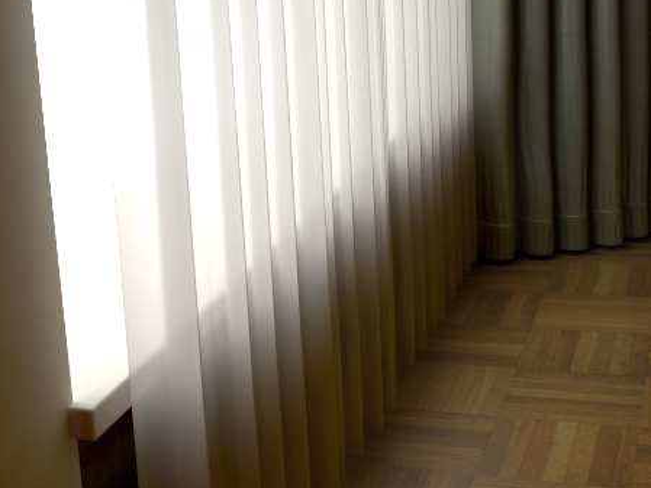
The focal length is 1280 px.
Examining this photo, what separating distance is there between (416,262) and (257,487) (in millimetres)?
1120

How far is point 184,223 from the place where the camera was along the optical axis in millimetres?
1441

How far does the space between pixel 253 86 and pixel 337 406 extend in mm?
715

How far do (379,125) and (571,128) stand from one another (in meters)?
1.25

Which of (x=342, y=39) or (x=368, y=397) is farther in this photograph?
(x=368, y=397)

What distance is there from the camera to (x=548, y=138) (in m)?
3.46

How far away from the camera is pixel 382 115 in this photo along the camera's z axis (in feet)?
7.68

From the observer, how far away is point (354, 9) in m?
2.19

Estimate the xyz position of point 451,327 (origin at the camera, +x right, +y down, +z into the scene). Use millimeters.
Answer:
(290, 195, 3044)

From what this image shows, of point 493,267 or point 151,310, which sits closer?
point 151,310

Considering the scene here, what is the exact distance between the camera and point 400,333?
2690 millimetres

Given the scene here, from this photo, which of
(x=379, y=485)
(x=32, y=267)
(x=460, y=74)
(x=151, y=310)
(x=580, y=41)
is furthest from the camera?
(x=580, y=41)

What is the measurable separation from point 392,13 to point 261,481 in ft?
3.52

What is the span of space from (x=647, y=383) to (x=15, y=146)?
5.70 ft

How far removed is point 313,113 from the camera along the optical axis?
193 centimetres

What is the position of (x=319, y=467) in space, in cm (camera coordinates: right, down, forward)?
(-1, 36, 207)

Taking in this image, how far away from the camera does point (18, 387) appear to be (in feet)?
4.30

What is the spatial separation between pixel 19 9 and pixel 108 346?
1.62 feet

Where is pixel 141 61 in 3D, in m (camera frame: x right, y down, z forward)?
(-0.20, -0.20, 1.38)

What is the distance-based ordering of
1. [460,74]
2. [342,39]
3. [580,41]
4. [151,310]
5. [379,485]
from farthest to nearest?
[580,41]
[460,74]
[379,485]
[342,39]
[151,310]

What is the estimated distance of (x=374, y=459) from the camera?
237cm

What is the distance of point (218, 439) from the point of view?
163 cm

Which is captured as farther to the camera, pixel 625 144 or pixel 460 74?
pixel 625 144
